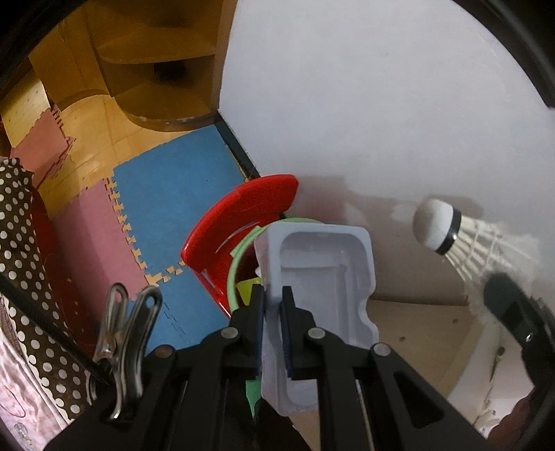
the white wall near x=381, y=104 distance to camera:
27.2 cm
the green-rimmed bin near x=230, y=277 camera distance:
36.9 cm
the pale plastic packaging tray near x=323, y=270 z-depth:
15.8 cm
farther from camera (the raised red lid near x=242, y=208 vs the surface at x=435, y=178):
The raised red lid near x=242, y=208
distance from camera to the surface at x=222, y=220:
40.4 cm
